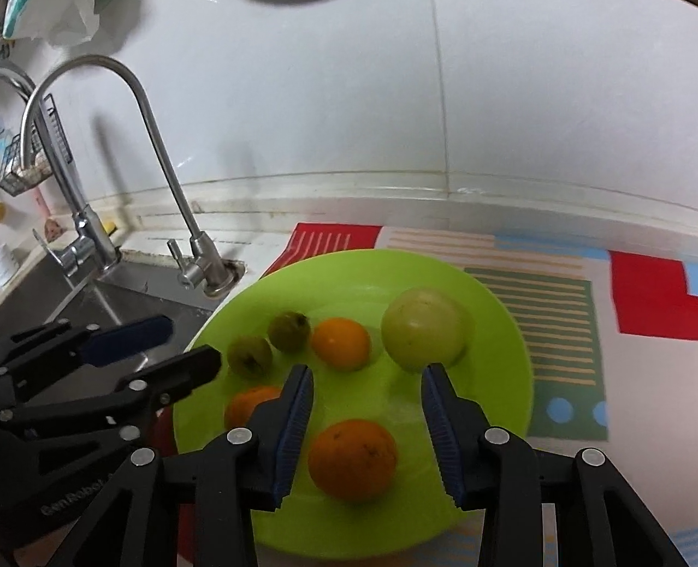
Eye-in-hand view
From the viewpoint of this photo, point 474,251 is 27 centimeters away.
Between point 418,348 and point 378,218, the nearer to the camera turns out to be point 418,348.
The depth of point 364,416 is 18 centimeters.
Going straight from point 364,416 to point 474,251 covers 16 centimeters.
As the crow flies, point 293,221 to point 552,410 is 30 centimeters.
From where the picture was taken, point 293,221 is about 35 centimeters away.
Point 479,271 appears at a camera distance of 25 centimeters.
